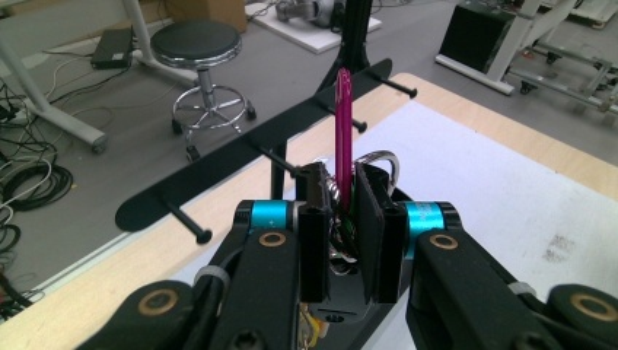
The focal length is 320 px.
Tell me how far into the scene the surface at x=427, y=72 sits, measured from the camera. around 1.99 m
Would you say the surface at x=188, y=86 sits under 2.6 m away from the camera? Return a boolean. true
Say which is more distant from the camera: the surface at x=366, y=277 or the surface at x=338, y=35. the surface at x=338, y=35
